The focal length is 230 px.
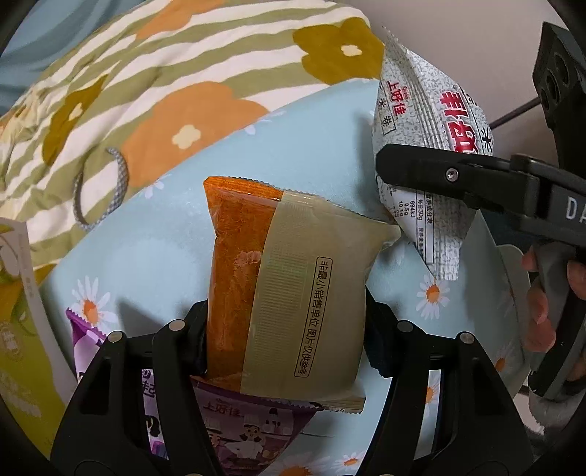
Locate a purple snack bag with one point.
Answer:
[248, 421]

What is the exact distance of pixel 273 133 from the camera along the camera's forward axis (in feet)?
0.496

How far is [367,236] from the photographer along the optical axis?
88 millimetres

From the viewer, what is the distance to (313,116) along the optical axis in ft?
0.518

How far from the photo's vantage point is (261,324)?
71 mm

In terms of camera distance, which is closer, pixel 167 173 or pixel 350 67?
pixel 167 173

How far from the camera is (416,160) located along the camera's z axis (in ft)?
0.242

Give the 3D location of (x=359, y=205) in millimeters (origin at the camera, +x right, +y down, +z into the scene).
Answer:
(45, -13, 147)

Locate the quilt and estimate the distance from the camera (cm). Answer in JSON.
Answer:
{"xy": [146, 80], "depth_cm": 33.1}

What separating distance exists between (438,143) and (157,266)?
16.5 cm

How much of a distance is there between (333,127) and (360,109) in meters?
0.035

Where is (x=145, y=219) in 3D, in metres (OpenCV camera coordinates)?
(-0.098, -0.004, 0.130)

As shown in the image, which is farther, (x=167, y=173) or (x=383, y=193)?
(x=167, y=173)

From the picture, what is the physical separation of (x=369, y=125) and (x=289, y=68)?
0.323 meters

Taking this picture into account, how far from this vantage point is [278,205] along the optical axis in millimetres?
86

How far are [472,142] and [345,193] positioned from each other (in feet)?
0.298

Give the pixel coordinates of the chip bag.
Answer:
(424,138)

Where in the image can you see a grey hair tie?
(110,183)

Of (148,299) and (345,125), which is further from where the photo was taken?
(345,125)

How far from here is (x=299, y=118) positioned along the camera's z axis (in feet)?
0.513

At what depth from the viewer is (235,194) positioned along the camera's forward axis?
0.088 m
